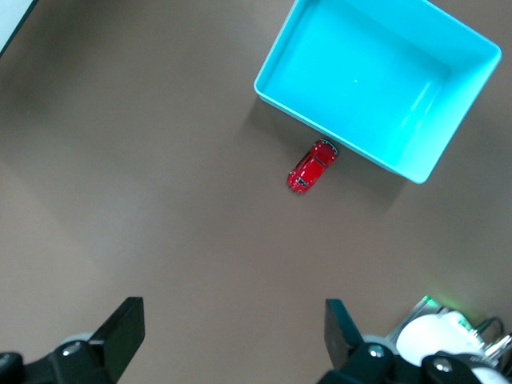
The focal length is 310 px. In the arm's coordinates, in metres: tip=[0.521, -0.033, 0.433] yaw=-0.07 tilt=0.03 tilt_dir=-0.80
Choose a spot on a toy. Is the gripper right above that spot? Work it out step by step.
Toy: at (311, 167)
Going straight down, the gripper lands at: (244, 196)
Error right in the image ≈ 0.117 m
Error up in the image ≈ 0.050 m
Image right, in the arm's axes = (cos(yaw), sin(yaw)) = (cos(-0.07), sin(-0.07)) = (0.998, -0.070)
Image up, in the arm's axes = (-sin(yaw), cos(yaw)) = (0.070, 0.998)
Move = error right · image right + error up · image up = 0.117 · (0.998, -0.070) + 0.050 · (0.070, 0.998) = (0.120, 0.042) m
Target = tip + move = (0.521, -0.033) + (0.120, 0.042) = (0.641, 0.009) m
Distance to move = √(0.120² + 0.042²) = 0.127 m
Lined up (within 0.02 m)? 0.127 ≥ 0.02, so no
